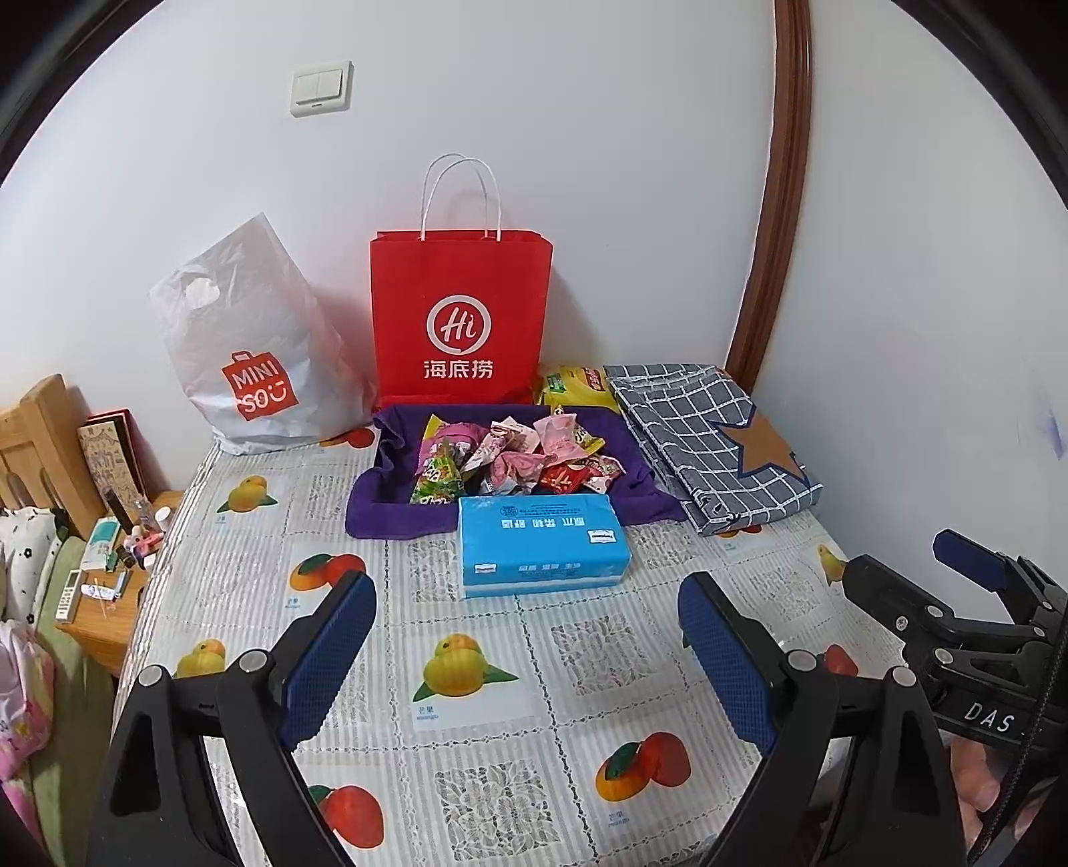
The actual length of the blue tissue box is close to 153 millimeters.
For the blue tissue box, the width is 94 millimeters.
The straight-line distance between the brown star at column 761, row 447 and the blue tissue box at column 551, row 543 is 425 millimeters.
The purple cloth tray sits 404 millimeters from the camera.
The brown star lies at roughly 579 millimeters from the camera.
